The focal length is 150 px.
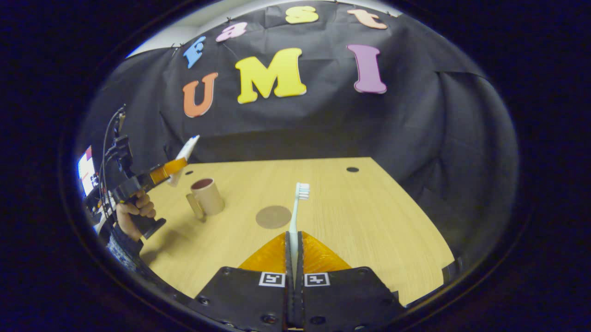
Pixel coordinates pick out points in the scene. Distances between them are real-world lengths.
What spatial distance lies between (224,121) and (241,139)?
0.516ft

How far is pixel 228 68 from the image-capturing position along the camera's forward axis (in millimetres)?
572

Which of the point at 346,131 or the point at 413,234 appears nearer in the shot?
the point at 413,234

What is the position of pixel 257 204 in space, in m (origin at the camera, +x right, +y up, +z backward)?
(-0.101, -0.101, -0.368)

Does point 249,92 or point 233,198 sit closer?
point 233,198

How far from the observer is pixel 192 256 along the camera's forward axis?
184mm

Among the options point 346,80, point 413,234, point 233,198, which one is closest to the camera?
point 413,234

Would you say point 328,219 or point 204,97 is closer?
point 328,219

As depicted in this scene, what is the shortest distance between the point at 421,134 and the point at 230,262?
0.993 metres

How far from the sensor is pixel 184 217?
0.297 meters

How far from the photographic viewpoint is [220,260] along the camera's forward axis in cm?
19.0

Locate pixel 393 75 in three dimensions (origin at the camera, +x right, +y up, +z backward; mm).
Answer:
(484, 538, -474)

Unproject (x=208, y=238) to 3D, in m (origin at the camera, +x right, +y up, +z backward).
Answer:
(-0.187, -0.164, -0.241)

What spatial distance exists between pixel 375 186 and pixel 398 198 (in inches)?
3.50

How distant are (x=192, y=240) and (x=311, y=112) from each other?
2.289 ft

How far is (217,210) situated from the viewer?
1.071 ft

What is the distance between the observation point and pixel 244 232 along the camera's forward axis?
0.268 m

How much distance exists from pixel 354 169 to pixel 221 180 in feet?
1.653

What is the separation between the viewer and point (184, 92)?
0.630 metres

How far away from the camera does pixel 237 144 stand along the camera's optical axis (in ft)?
2.460

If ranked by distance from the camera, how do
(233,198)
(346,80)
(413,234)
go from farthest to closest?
(346,80), (233,198), (413,234)

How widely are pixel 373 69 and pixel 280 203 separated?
2.556ft

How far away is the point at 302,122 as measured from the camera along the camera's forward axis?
2.213 feet
